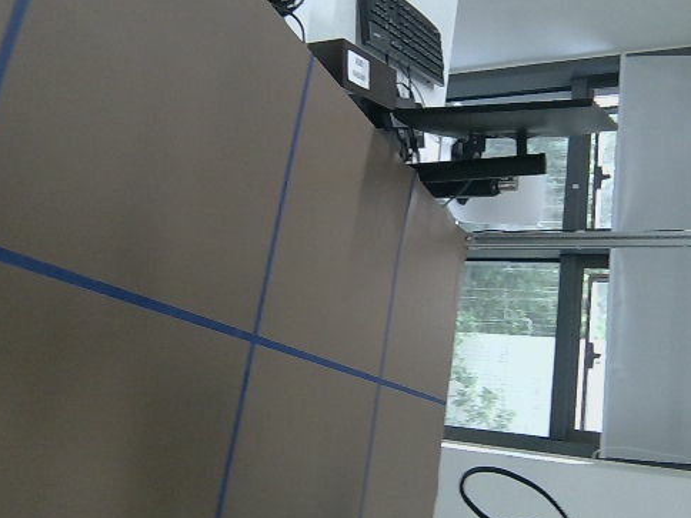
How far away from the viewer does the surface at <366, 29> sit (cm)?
125 centimeters
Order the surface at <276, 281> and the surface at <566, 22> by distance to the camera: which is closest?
the surface at <276, 281>
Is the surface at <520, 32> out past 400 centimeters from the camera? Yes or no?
no
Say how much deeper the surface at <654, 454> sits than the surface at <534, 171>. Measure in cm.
114 centimeters
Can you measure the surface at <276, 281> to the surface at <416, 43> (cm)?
84 centimeters
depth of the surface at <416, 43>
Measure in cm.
146 centimeters
